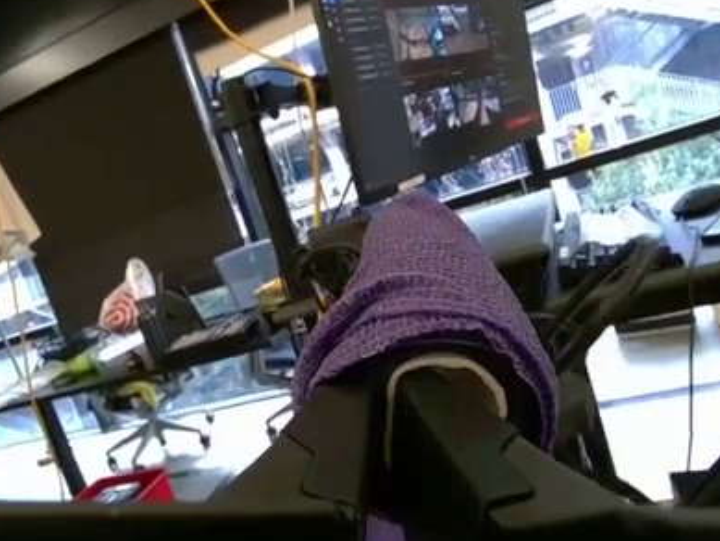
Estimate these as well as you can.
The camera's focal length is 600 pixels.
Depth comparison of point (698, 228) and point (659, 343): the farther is point (659, 343).
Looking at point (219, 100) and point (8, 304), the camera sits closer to point (219, 100).
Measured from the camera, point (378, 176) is 35.0in away.
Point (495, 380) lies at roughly 3.9in from the camera.
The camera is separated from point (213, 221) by 129.4in.
